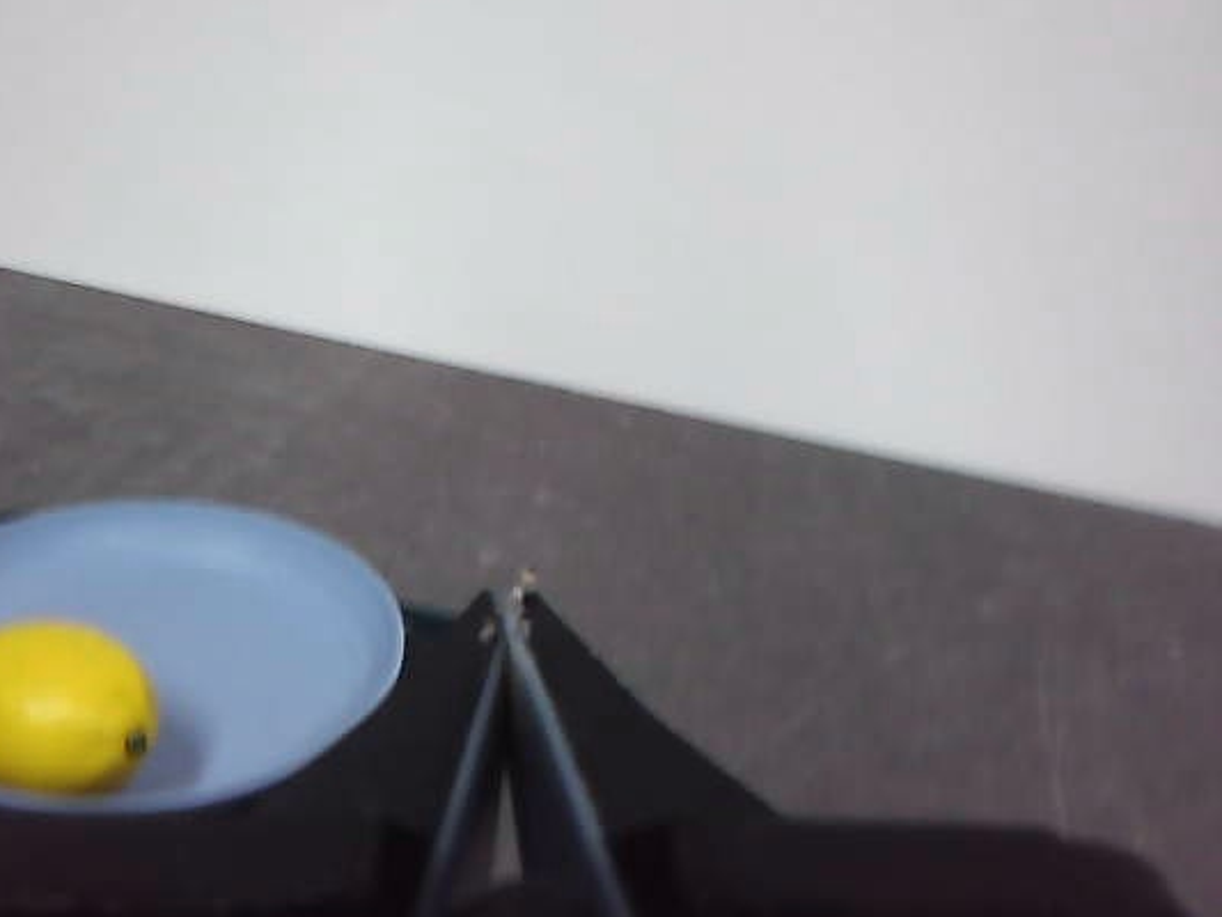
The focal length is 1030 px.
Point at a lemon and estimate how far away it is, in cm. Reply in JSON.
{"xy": [44, 709], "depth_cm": 32.3}
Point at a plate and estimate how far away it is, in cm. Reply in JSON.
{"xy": [303, 606], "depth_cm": 46.1}
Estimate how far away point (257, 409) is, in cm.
68.0
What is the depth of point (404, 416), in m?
0.704
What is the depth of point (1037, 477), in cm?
77.2
